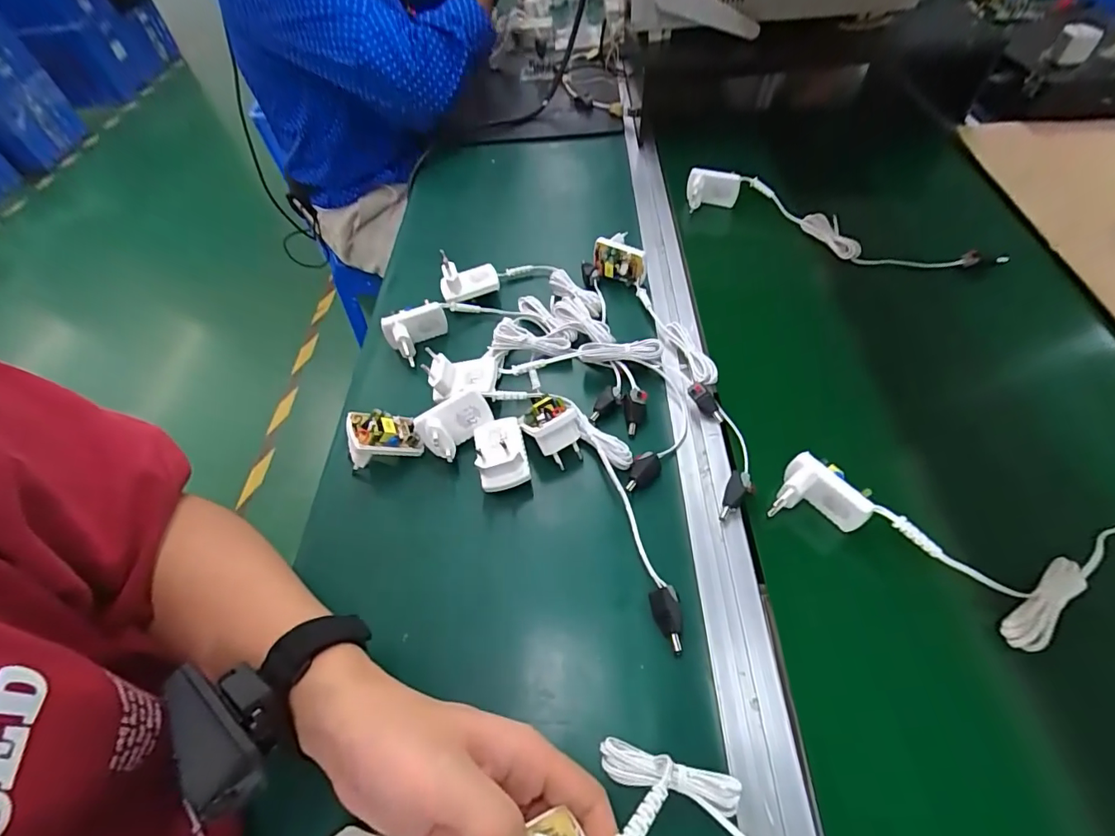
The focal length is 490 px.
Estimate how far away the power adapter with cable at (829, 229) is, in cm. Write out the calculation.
Edge pixels: (691, 168), (998, 264)
Actual size ≈ 35.8 cm
Apparent size = √((998 − 691)² + (264 − 168)²) = 322 px
Depth = focal length × actual size ÷ apparent size = 490 × 35.8 ÷ 322 = 54.5 cm
